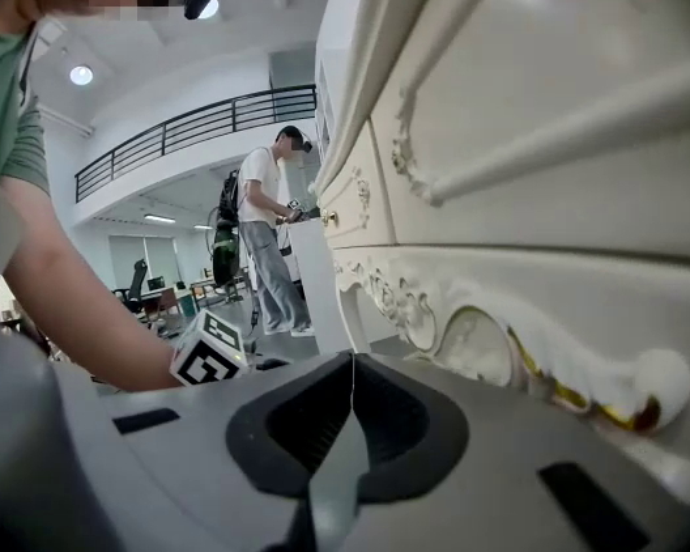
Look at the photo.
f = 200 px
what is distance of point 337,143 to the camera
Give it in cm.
20.8 centimeters
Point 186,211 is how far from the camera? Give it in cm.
447.8 centimeters
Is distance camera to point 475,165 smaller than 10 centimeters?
yes
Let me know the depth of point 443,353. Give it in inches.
4.0 inches
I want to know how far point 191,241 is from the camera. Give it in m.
5.202 meters
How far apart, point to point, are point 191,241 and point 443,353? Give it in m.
7.099 meters
